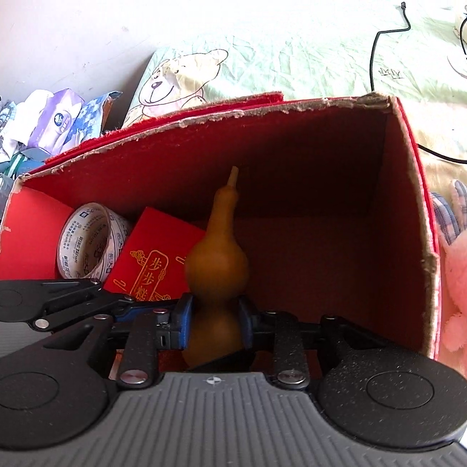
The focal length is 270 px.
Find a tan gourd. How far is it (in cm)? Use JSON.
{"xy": [217, 265], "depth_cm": 13.5}
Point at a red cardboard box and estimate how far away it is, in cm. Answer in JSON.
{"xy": [289, 162], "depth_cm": 14.4}
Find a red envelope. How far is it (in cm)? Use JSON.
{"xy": [156, 258], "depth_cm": 20.9}
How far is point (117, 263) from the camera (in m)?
0.22
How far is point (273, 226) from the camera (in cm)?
22.5
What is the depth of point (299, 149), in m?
0.13
